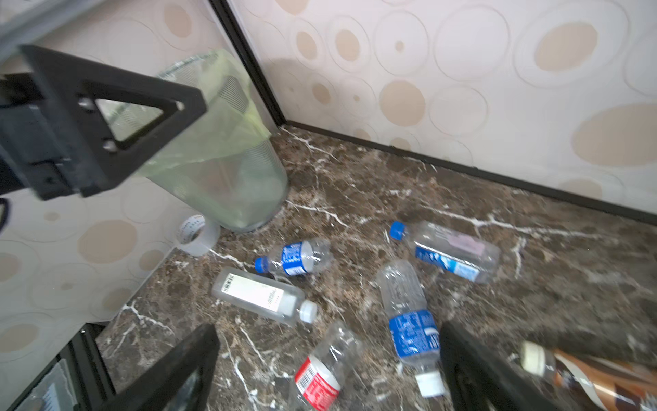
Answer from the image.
[request] In the end effector's frame, what displacement reaches the brown bottle at pixel (585,378), in inches? Count right and up and forward as positive.
[reply] (11, -8, 3)
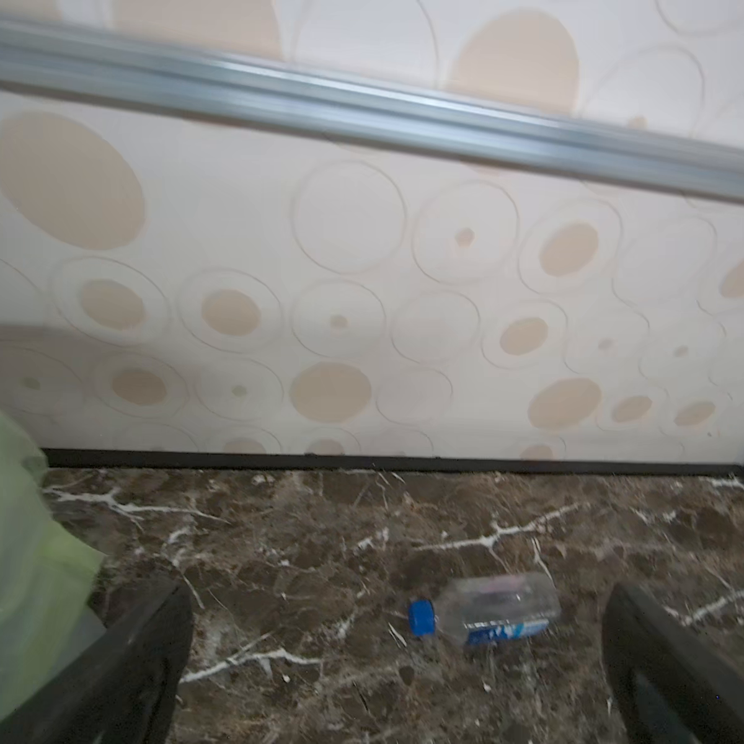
[request] In the end effector's frame, what displacement reaches the blue label at pixel (526,628), in inches? Positive means right and up and forward.
[reply] (6, -13, 8)
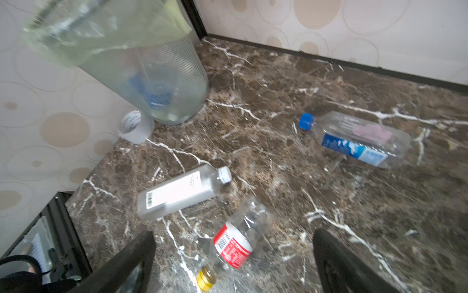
[request] In the end effector's frame, what displacement reaches the yellow cap at pixel (203,283), in inches? Positive means right and up and forward.
[reply] (-2, -8, 3)
